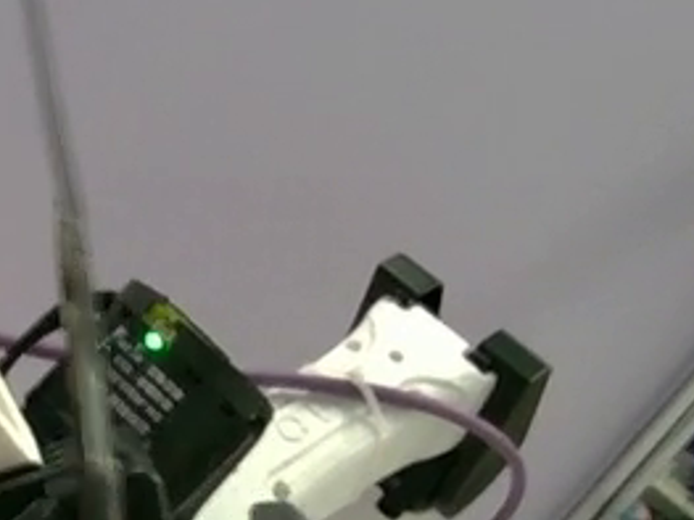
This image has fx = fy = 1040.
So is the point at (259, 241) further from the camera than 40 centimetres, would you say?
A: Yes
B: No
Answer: A
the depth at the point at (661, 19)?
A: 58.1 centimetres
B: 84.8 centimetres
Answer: B
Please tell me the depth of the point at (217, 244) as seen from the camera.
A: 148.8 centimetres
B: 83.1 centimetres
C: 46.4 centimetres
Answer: B
